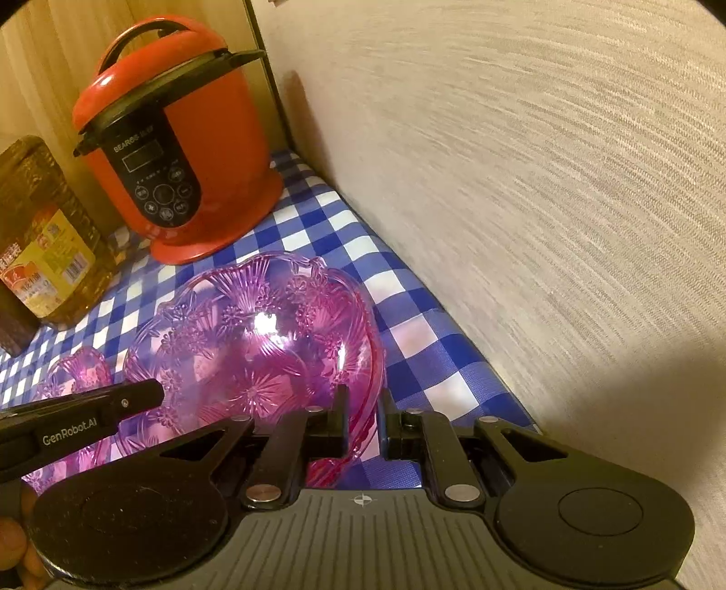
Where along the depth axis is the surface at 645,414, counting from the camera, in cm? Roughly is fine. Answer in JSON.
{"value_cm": 10}
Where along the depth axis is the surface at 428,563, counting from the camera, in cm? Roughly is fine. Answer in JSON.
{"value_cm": 4}
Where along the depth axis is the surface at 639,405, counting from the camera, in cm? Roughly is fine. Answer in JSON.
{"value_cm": 10}
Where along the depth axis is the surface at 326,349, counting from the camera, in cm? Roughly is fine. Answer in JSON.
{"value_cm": 21}
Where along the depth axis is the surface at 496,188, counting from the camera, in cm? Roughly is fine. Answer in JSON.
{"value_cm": 14}
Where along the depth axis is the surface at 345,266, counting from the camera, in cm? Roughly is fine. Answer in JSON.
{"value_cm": 31}
